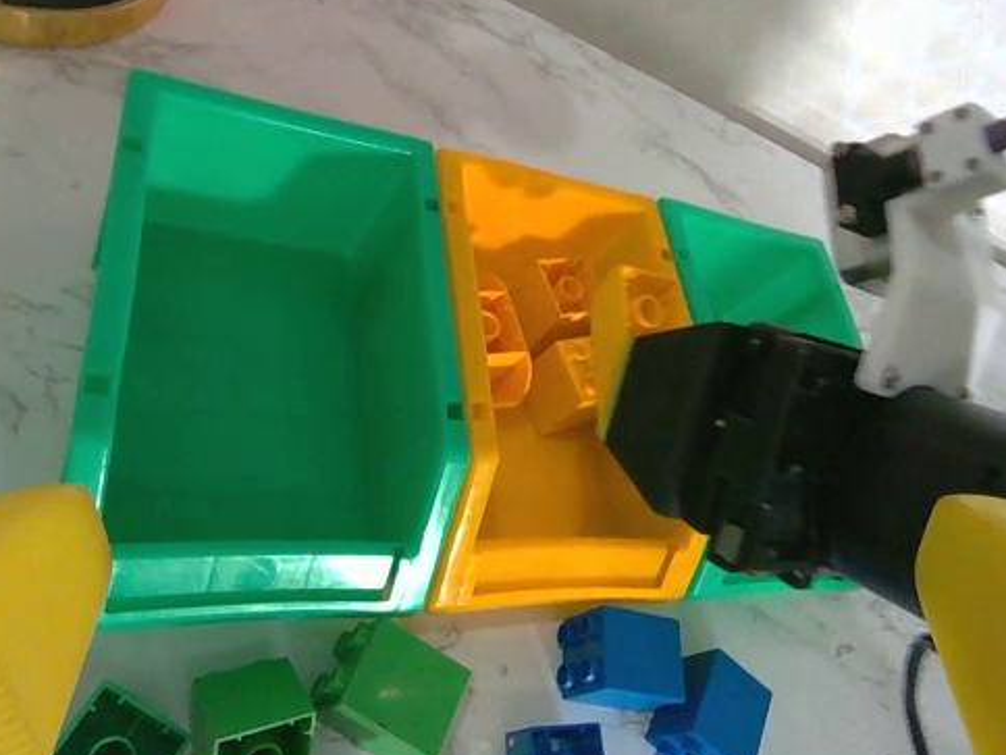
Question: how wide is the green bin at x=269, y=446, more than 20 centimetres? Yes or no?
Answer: No

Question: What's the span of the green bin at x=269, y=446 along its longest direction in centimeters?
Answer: 18.2 centimetres

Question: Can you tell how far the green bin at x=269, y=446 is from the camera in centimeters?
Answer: 32.2 centimetres

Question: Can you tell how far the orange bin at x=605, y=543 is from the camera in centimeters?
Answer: 32.2 centimetres

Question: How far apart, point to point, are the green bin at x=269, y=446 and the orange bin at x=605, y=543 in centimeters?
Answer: 13.9 centimetres

